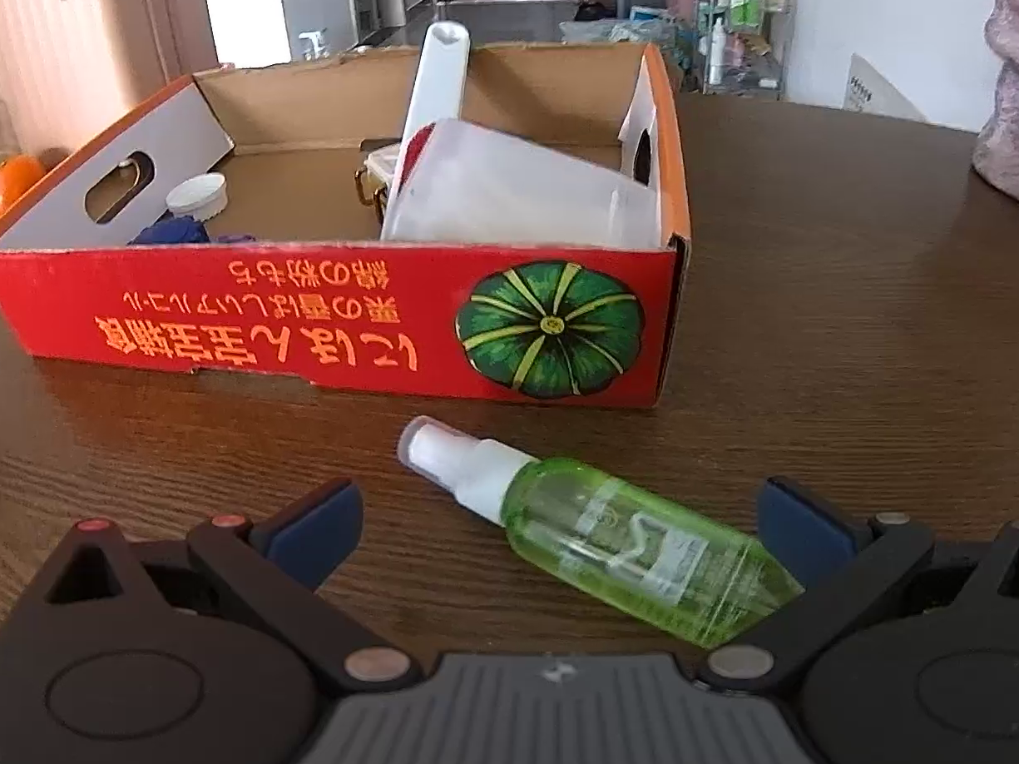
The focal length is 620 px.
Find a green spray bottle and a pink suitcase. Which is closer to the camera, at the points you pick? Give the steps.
Green spray bottle: at (669, 566), depth ≈ 14.3 cm
Pink suitcase: at (86, 10), depth ≈ 31.3 cm
Depths: 14.3 < 31.3
Answer: green spray bottle
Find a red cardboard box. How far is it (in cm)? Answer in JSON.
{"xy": [336, 306], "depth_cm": 19.7}
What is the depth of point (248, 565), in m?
0.08
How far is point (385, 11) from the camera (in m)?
3.46
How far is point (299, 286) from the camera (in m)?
0.19
